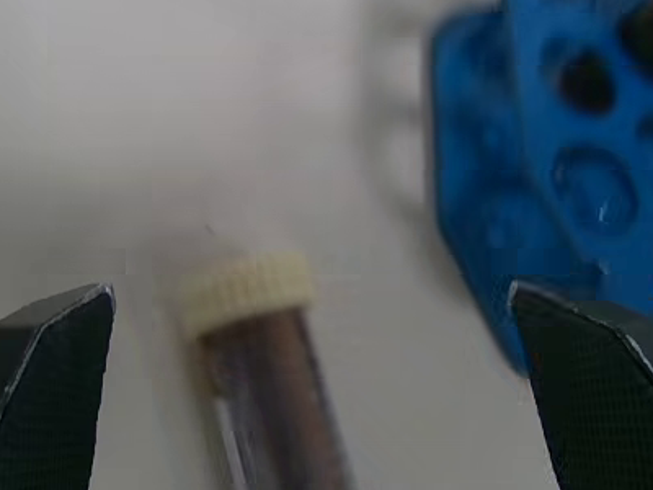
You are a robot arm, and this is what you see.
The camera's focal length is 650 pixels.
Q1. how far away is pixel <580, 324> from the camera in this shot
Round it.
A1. 9 centimeters.

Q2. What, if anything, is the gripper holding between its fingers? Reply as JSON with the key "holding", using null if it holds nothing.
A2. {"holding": null}

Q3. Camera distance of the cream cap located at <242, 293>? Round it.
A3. 17 centimeters.

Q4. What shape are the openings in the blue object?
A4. Round

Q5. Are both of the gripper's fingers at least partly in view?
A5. Yes, both are

